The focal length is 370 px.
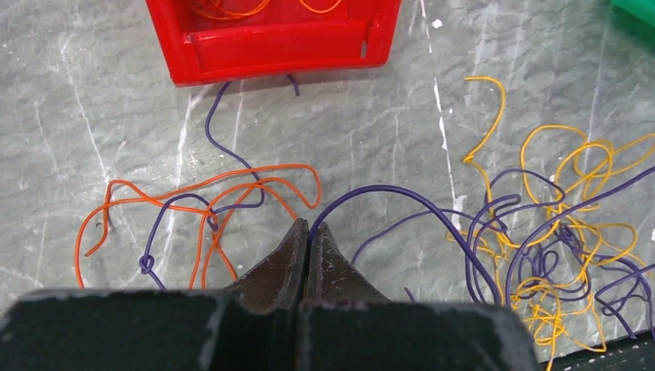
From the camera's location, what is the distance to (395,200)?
0.814ft

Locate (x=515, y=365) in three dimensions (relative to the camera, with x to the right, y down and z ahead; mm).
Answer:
(16, 15, 30)

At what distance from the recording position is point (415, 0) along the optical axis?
0.25 m

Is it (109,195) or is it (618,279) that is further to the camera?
(618,279)

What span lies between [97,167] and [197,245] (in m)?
0.07

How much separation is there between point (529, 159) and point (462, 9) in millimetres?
118

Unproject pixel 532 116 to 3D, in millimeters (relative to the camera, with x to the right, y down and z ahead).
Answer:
(151, -51, 270)

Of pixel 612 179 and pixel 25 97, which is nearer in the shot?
pixel 25 97

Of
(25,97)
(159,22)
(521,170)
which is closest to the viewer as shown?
(159,22)

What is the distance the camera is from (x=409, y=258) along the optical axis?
0.25 meters

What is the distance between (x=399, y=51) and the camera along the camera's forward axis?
249 millimetres

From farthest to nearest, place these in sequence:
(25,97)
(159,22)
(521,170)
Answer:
1. (521,170)
2. (25,97)
3. (159,22)

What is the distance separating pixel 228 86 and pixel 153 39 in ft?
0.17

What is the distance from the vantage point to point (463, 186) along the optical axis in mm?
259

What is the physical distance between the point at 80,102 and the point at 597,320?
0.39 m

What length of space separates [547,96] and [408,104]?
11.2 cm

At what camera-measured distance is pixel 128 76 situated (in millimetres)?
214

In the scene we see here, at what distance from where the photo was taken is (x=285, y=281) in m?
0.09

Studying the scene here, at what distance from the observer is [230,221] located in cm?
22.6

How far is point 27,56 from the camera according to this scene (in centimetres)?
20.4

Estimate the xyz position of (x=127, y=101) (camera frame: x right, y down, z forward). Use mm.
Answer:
(-116, -49, 214)

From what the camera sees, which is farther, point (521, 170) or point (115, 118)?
point (521, 170)

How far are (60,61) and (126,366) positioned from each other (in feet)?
0.78
